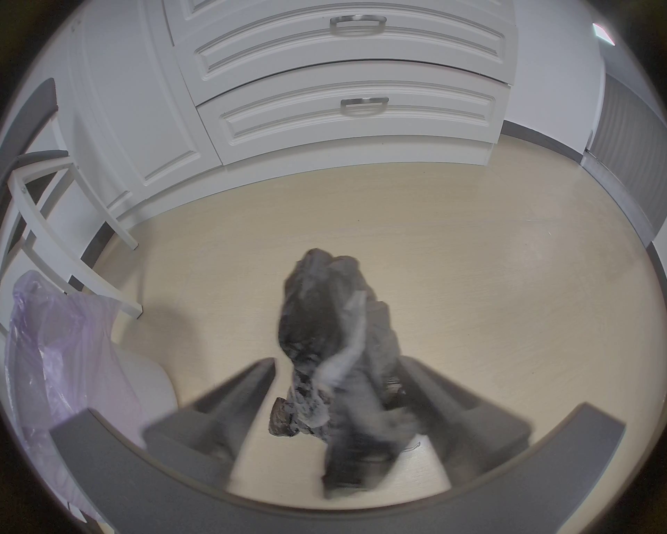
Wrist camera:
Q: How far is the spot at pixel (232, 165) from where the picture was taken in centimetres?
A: 43.4
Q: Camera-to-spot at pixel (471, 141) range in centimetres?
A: 36.0
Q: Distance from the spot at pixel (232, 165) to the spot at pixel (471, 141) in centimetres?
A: 68.2
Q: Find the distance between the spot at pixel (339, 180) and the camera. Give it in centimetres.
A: 42.1
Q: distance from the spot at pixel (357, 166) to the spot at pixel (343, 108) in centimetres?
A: 15.9
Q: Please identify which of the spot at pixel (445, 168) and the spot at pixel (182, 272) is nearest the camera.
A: spot at pixel (182, 272)
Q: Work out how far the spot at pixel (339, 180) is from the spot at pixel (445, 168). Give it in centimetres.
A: 30.4
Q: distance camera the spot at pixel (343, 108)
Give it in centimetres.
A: 33.0
